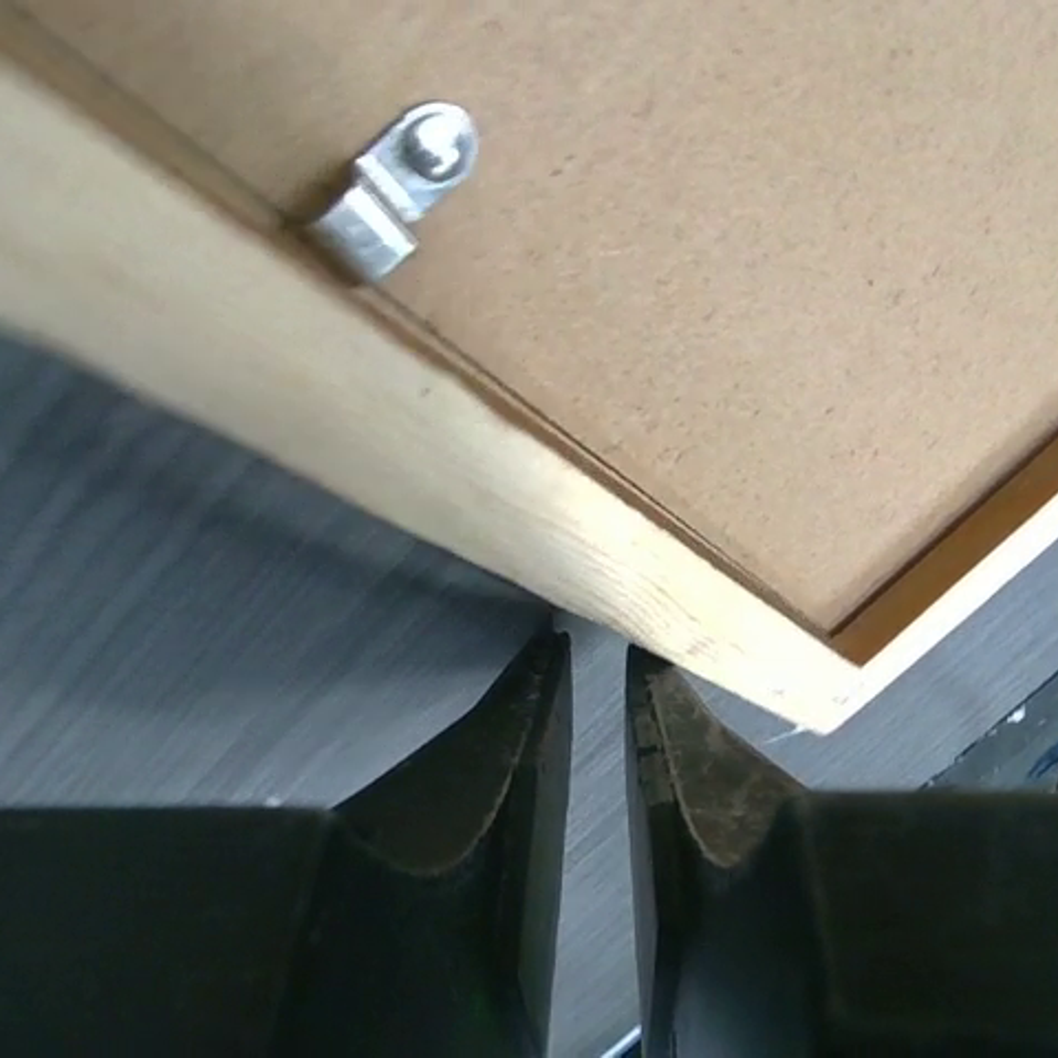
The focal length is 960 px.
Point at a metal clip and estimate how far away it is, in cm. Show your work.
Pixel: (413, 166)
Edges: (341, 263), (456, 107)
Size in the image = √((456 - 341)² + (263 - 107)²) = 194 px
Physical size ≈ 1.7 cm
Depth = focal length · physical size / size in the image = 960 · 1.7 / 194 = 8.4 cm
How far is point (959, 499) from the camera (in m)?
0.18
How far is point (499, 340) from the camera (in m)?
0.10
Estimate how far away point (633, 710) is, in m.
0.12
